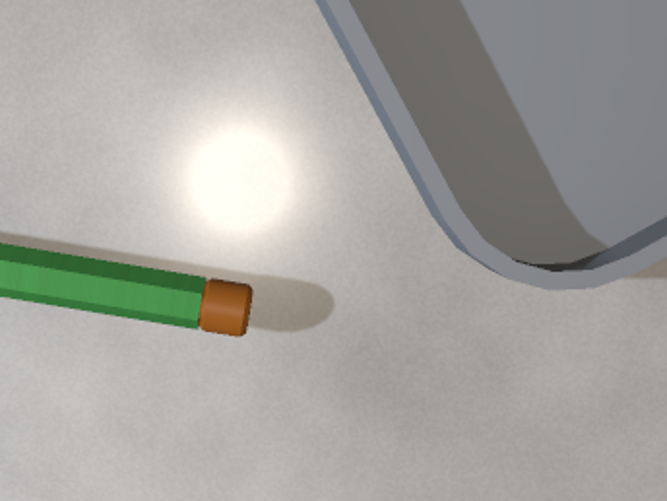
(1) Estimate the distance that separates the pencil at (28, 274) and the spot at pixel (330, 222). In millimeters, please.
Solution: The 3D distance between the pencil at (28, 274) and the spot at pixel (330, 222) comes to 59 mm.
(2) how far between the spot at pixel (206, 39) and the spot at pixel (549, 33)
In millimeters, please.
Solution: The Euclidean distance from the spot at pixel (206, 39) to the spot at pixel (549, 33) measures 65 mm.
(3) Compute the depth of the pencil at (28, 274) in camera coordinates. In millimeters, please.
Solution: Judging by eye, the pencil at (28, 274) is 169 mm from the camera.
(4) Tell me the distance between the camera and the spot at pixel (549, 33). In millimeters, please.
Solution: From the lens, the spot at pixel (549, 33) is about 177 mm away.
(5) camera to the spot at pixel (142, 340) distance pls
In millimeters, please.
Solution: In this image, the depth of the spot at pixel (142, 340) is roughly 182 mm.
